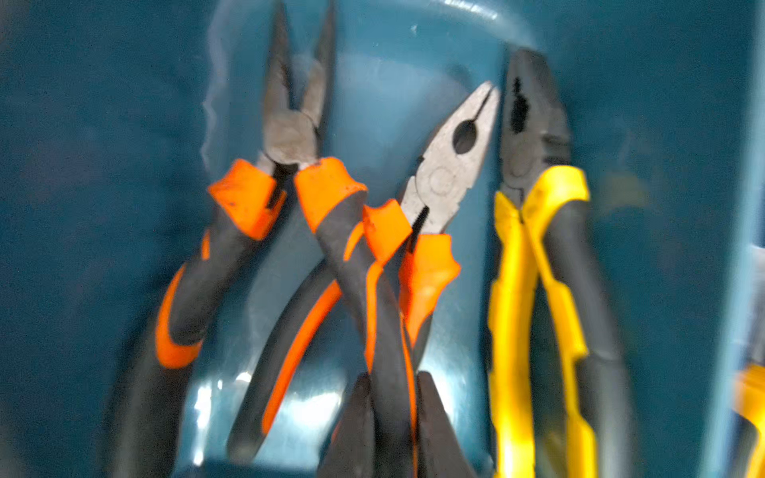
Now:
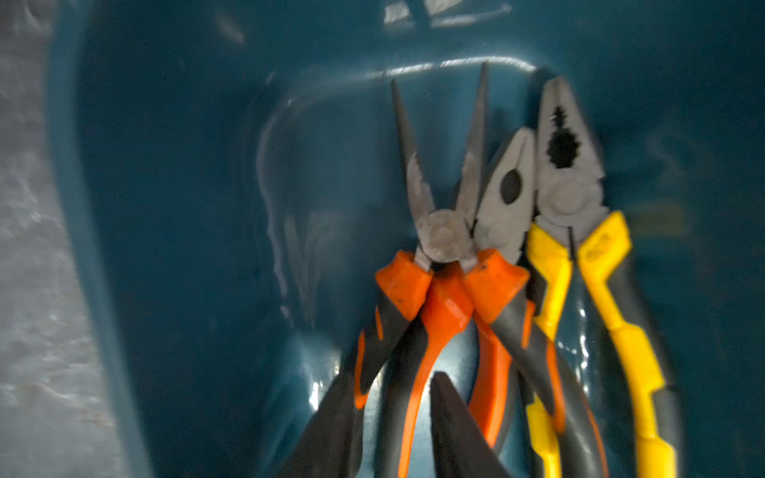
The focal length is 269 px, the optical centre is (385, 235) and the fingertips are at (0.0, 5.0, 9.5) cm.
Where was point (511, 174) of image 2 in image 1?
[469, 126]
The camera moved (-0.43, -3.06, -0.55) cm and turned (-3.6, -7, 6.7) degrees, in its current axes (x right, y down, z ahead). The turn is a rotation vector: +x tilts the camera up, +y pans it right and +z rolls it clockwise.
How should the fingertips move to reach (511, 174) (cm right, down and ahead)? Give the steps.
In image 1: (469, 126)
Lens distortion: small
Corrected for the turn = (469, 126) rotated by (3.6, 7, -6.7) degrees = (494, 88)
Disparity in y = 88 - 174 = -86 px
Pixels from centre = 88 - 235 = -147 px
Depth = (focal length · move down - pixels from centre · move ahead) / disparity = (269 · (-3.06) - (-147) · (-0.55)) / (-86) = (-823.14 - 80.85) / (-86) = -903.99 / (-86) = 10.5 cm
Right of the camera ≈ 4.9 cm
Down from the camera ≈ -2.2 cm
From the fingertips = (right, down, depth) - fingertips = (4.9, -2.2, 10.5) - (0.0, 5.0, 9.5) = (4.9, -7.2, 1.0) cm
If I closed now, would that point be between the fingertips? no
